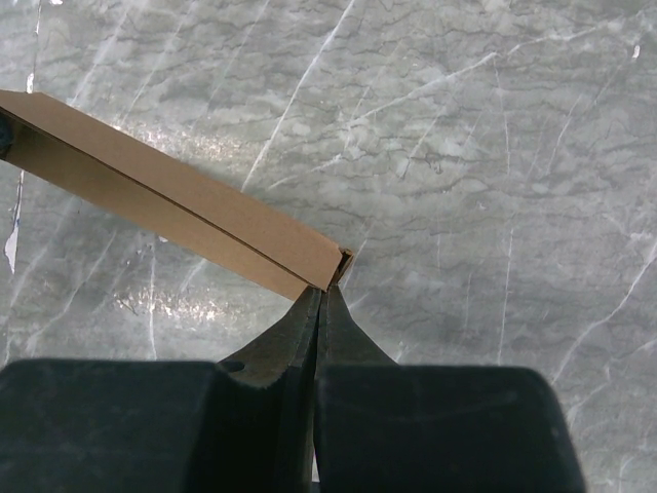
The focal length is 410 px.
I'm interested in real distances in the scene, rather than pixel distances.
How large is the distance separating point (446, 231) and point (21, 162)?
0.658ft

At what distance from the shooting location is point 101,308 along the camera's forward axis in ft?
0.76

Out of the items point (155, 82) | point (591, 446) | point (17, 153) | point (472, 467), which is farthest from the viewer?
point (591, 446)

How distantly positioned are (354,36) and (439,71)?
0.05 meters

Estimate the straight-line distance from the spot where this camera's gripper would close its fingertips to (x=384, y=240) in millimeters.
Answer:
92

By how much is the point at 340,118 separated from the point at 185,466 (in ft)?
0.71

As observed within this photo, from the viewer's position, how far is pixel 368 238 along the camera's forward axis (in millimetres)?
233

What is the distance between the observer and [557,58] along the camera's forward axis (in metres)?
0.23

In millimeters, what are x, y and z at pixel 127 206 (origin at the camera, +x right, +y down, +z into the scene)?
(-81, -14, 156)

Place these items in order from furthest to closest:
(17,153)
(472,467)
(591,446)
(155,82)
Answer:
(591,446) → (155,82) → (17,153) → (472,467)

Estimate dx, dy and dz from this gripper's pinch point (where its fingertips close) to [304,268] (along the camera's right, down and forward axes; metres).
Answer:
(-0.006, -0.010, -0.005)

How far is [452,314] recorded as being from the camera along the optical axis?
237 millimetres

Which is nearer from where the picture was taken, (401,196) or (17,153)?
(17,153)

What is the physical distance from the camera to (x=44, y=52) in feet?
0.73

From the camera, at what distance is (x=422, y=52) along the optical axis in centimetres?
22.7

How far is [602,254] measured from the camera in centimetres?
23.7

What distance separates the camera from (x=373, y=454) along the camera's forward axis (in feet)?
0.10

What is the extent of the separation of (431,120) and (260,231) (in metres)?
0.13

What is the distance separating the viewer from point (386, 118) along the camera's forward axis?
22.9 cm

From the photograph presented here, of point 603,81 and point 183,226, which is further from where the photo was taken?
point 603,81

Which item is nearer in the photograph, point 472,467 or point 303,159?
point 472,467

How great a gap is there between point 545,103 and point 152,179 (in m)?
0.21

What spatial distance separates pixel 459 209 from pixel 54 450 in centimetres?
22.6

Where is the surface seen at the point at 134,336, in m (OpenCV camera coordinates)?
(-0.116, 0.053, 0.233)

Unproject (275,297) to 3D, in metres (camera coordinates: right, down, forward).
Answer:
(-0.035, 0.031, 0.234)

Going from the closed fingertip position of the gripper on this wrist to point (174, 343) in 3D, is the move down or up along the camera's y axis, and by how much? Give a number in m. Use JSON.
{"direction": "down", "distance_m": 0.039}

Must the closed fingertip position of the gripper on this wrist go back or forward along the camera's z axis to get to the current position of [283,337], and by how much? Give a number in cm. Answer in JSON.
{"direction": "back", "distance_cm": 5.5}
